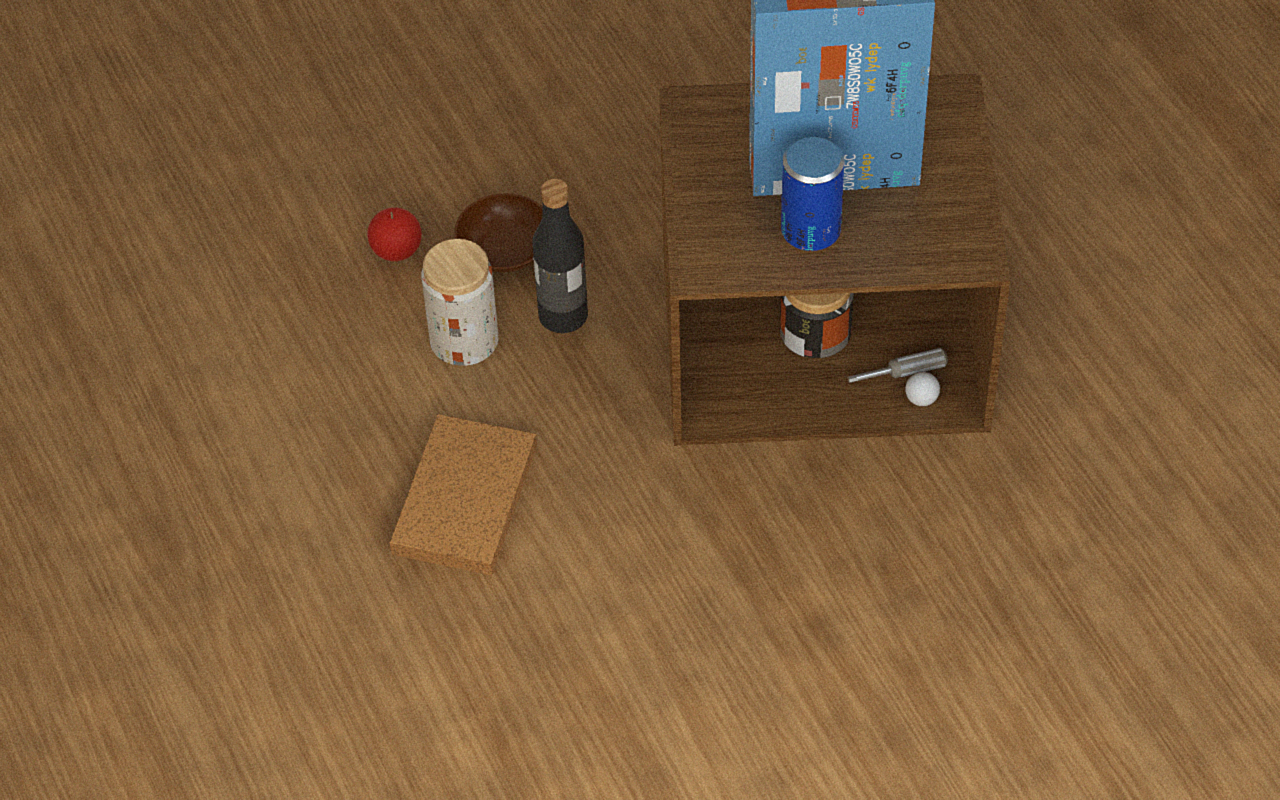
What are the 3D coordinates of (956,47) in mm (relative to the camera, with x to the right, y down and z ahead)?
(408, -454, 3764)

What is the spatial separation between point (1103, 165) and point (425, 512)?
97.6 centimetres

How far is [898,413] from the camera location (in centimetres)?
340.9

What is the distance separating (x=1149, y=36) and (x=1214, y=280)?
0.405 m

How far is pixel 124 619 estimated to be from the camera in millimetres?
3275

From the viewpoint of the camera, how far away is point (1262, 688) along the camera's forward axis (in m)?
3.190

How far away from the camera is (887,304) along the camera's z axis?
3505 millimetres

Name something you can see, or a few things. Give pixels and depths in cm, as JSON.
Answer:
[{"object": "bowl", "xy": [502, 229], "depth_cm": 359.5}, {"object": "screwdriver", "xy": [908, 365], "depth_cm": 342.3}]

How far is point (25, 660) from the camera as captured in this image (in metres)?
3.246

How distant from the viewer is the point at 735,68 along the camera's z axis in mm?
3751

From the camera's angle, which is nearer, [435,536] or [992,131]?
[435,536]

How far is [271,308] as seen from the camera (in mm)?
3535

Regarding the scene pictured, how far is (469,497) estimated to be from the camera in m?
3.332

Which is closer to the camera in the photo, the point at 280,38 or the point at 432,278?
the point at 432,278

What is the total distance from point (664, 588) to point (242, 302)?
659 mm

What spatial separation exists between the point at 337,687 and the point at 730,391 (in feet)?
1.932

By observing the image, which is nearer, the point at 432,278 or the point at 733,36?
the point at 432,278

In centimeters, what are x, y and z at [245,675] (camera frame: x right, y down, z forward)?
(-43.6, 30.4, 322.8)
